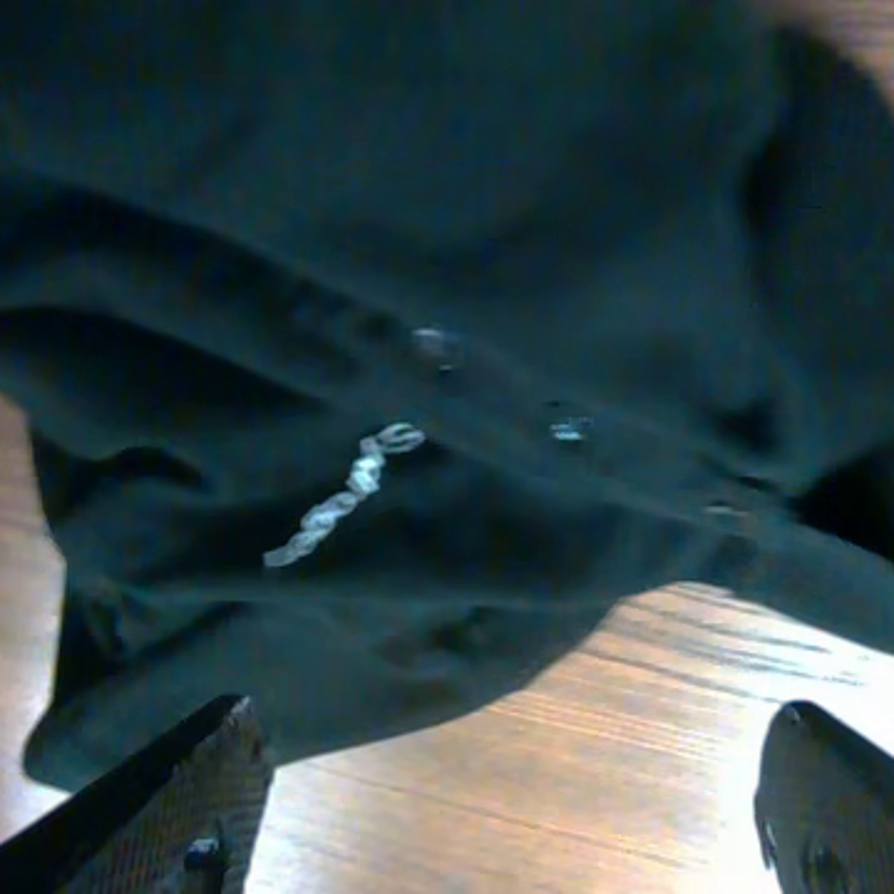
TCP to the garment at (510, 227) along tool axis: 147 mm
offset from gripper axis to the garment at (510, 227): 1 mm to the left, 35 mm up
